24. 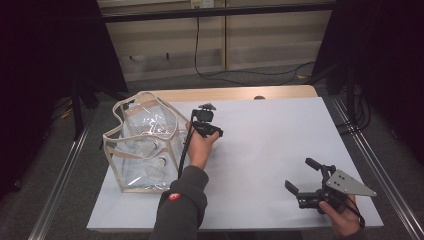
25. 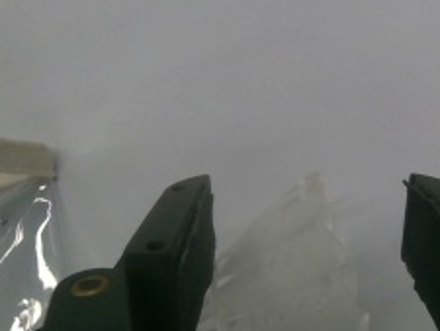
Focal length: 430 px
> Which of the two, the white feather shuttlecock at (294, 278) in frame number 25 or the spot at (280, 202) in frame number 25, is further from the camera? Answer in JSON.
{"answer": "spot at (280, 202) in frame number 25"}
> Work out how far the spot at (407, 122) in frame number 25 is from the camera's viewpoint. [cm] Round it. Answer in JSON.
{"answer_cm": 15}
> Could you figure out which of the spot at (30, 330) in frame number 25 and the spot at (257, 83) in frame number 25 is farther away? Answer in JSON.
{"answer": "spot at (257, 83) in frame number 25"}
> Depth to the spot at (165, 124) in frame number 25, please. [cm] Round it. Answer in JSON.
{"answer_cm": 16}
